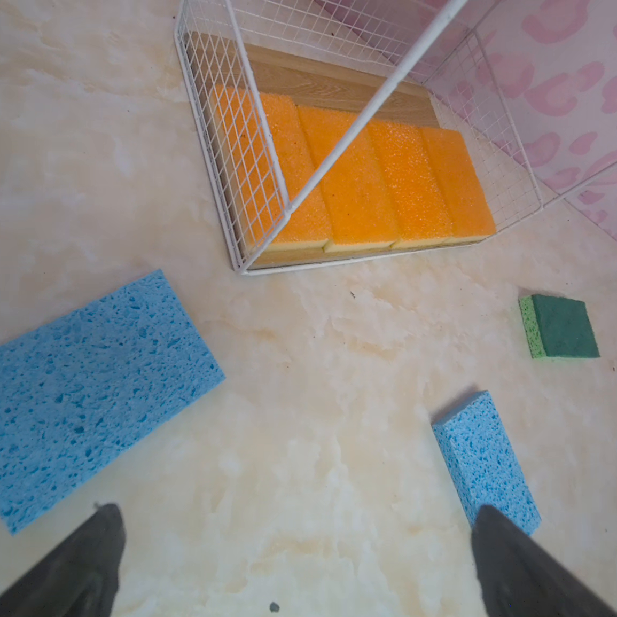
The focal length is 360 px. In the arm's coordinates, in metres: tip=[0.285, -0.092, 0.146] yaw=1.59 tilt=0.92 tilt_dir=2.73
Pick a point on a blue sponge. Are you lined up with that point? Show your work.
Blue sponge: at (74, 388)
Going straight down, the gripper lands at: (178, 490)
Offset right in the picture ≈ -0.060 m
Offset up in the picture ≈ 0.049 m
Picture right, in the arm's axes = (cos(yaw), sin(yaw)) = (cos(1.59), sin(1.59)) = (-0.019, 1.000)
Picture up, in the arm's axes = (-sin(yaw), cos(yaw)) = (-1.000, -0.019)
Move = offset right × picture right + offset up × picture up = -0.060 × (-0.019, 1.000) + 0.049 × (-1.000, -0.019) = (-0.048, -0.061) m
Goal = tip + move = (0.285, -0.092) + (-0.048, -0.061) = (0.237, -0.153) m
Distance to move = √((-0.048)² + (-0.061)²) = 0.078 m
Lined up (within 0.02 m)? 0.078 ≥ 0.02, so no
